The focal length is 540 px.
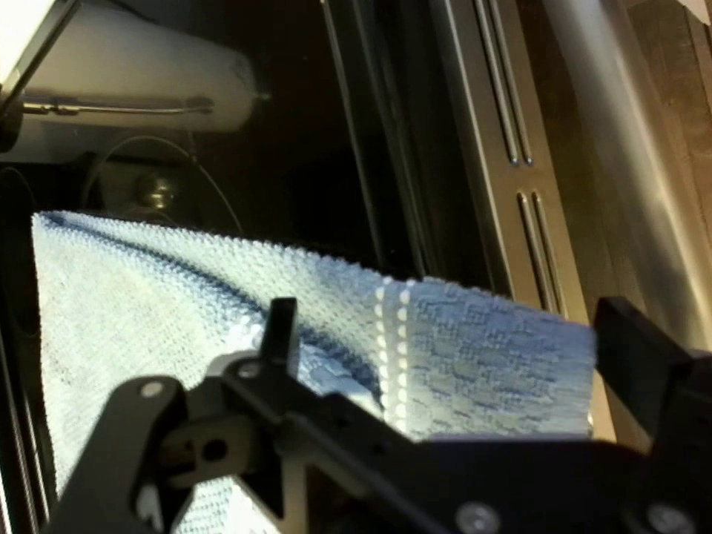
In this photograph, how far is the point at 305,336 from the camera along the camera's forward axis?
210 millimetres

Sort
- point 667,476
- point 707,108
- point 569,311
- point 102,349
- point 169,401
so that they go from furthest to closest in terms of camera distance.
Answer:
point 707,108 > point 102,349 > point 569,311 > point 169,401 > point 667,476

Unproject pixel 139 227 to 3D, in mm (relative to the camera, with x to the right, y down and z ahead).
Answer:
(-117, -22, 293)

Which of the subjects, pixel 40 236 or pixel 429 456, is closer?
pixel 429 456

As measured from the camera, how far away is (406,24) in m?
0.191

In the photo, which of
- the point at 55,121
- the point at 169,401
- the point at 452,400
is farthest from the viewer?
the point at 55,121

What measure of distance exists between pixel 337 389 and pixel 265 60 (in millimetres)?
138

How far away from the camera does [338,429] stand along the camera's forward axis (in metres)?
0.091

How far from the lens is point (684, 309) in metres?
0.199

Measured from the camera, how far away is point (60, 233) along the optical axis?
33.3 centimetres

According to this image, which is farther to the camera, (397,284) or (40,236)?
(40,236)

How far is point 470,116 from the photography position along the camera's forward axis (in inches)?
8.49

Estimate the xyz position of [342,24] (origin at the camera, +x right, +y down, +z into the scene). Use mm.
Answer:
(-5, -85, 191)

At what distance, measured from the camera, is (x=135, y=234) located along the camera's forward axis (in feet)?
0.963

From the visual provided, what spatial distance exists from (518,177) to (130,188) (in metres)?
0.225

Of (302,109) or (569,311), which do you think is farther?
(569,311)

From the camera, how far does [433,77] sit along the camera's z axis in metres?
0.196

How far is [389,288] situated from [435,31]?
0.352 feet

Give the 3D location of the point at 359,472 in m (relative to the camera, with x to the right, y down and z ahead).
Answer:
(0.000, 0.031, 0.082)

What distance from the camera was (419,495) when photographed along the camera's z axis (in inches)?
2.98

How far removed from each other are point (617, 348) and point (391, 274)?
2.99 inches

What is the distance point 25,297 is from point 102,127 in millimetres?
256

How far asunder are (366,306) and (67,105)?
0.312 m
